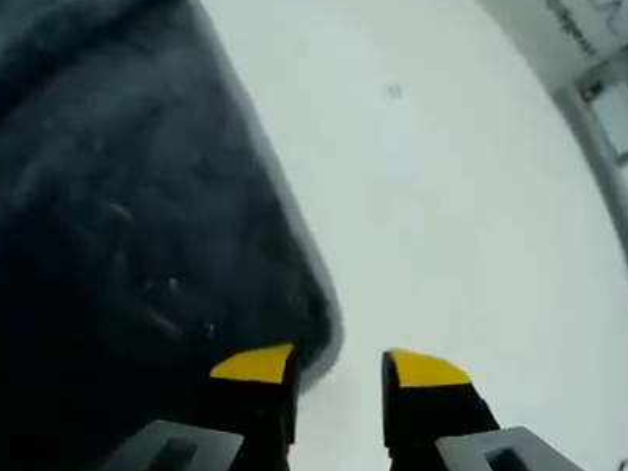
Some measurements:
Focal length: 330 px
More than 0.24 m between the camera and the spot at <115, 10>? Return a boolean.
false
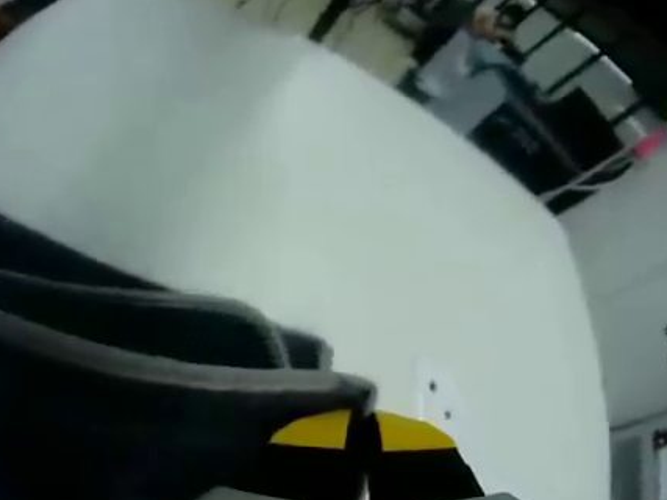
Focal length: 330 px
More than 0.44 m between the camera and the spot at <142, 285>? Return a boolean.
false
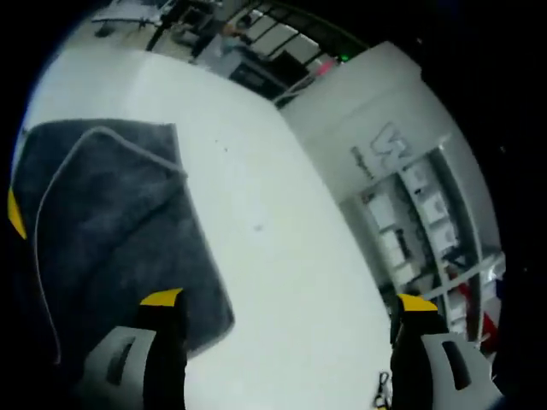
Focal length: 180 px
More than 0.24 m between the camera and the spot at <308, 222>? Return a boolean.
true
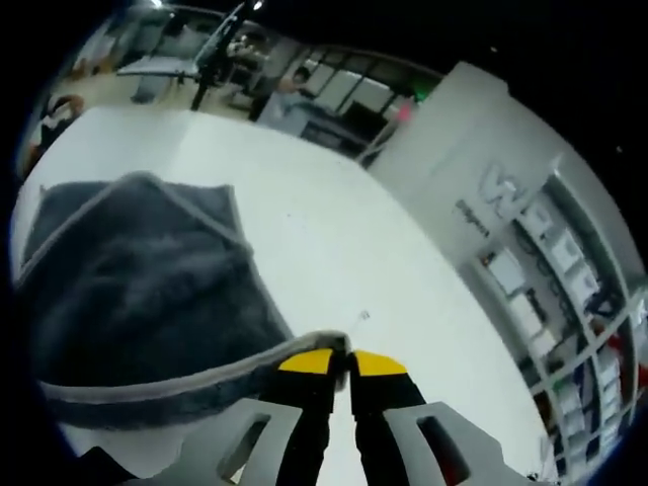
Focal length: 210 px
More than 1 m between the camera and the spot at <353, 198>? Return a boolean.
false
